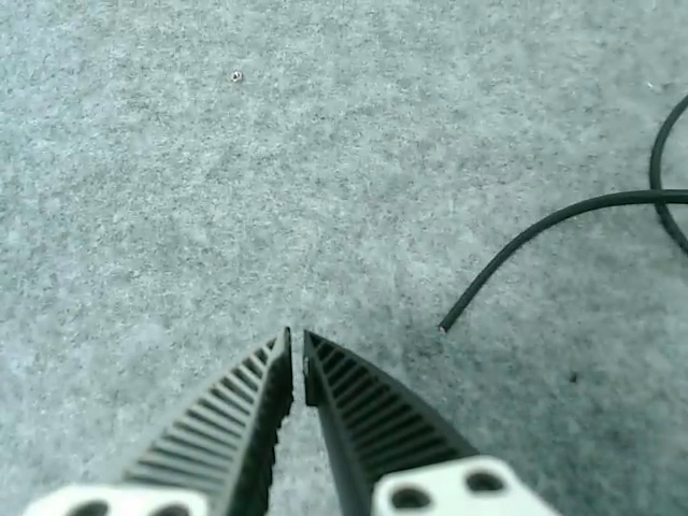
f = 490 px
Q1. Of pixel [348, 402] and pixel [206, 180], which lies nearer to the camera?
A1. pixel [348, 402]

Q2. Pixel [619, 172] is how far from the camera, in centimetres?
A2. 16.2cm

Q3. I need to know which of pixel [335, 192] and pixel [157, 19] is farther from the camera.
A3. pixel [157, 19]

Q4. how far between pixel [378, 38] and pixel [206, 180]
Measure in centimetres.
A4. 8.3cm

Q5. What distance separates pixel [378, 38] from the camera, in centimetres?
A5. 18.2cm

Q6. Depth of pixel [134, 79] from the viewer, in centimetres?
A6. 17.9cm

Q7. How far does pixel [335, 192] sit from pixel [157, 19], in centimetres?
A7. 10.0cm

